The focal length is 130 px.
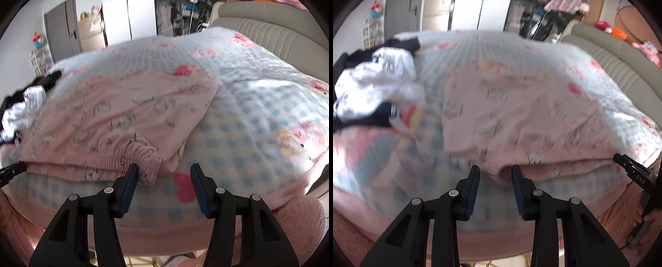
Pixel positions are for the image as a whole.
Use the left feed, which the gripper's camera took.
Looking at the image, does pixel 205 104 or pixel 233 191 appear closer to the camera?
pixel 233 191

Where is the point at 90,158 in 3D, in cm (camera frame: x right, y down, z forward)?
(-9.6, 3.2, 14.3)

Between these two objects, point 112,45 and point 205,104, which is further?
point 112,45

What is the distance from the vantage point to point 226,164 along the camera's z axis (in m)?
0.135

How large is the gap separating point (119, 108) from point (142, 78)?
0.530 feet

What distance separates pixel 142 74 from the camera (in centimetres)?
35.0

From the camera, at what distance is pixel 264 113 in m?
0.184

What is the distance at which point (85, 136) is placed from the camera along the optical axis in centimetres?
16.4

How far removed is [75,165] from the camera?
5.53 inches

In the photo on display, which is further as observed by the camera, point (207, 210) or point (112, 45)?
point (112, 45)

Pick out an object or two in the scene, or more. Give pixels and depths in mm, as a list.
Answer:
- blue checked blanket (247, 134): 158 mm
- bunched waistband (148, 158): 125 mm

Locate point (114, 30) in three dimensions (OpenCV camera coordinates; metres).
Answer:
(-0.741, -1.562, 1.312)

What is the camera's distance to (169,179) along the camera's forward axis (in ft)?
0.437

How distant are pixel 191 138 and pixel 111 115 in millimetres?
128

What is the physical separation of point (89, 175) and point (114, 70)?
43.2 cm

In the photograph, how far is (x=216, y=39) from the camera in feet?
1.794

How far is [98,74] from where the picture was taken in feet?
1.405

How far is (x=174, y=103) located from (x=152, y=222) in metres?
0.168
